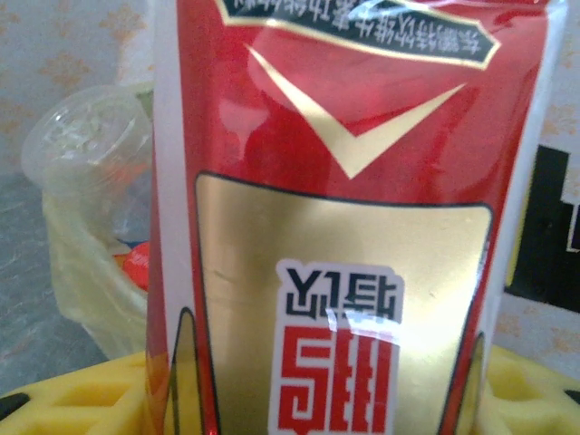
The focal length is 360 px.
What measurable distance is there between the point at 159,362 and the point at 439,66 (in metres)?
0.07

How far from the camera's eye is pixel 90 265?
7.06 inches

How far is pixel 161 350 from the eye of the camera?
0.06 m

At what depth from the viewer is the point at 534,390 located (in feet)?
0.20

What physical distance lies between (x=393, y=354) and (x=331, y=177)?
0.03 metres

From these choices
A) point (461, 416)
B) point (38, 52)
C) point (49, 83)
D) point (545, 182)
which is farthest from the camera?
point (49, 83)

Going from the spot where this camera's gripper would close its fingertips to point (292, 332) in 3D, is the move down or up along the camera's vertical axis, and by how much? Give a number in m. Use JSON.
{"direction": "up", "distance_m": 0.017}

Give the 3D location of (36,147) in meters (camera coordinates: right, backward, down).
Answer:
(-0.145, -0.206, -0.041)

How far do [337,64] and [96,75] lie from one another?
1.744 ft

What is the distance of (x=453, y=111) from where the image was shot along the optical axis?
5.6 cm

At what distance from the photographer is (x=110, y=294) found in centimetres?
18.0

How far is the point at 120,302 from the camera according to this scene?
18.2 cm

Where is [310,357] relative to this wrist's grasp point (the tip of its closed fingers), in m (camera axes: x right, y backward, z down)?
(0.003, 0.037, -0.013)

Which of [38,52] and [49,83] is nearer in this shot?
[38,52]

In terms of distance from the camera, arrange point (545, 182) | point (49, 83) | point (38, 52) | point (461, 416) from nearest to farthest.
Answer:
point (461, 416), point (545, 182), point (38, 52), point (49, 83)

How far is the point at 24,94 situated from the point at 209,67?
51.3 cm

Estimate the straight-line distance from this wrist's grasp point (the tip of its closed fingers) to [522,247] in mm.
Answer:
108

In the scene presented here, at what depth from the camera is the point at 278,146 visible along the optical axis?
56 millimetres

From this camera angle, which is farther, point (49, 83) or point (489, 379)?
point (49, 83)

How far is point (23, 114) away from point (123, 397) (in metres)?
0.53

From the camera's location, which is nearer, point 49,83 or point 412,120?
point 412,120

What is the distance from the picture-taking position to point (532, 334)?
0.64 metres

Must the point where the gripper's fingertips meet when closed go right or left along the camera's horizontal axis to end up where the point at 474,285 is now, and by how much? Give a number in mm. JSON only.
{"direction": "right", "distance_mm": 29}

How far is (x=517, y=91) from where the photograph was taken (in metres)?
0.06

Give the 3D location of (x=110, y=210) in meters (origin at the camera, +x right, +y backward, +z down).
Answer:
(-0.101, -0.204, -0.004)

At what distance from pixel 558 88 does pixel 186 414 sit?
65.5 centimetres

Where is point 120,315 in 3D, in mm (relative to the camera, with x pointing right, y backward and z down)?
(-88, -189, 52)
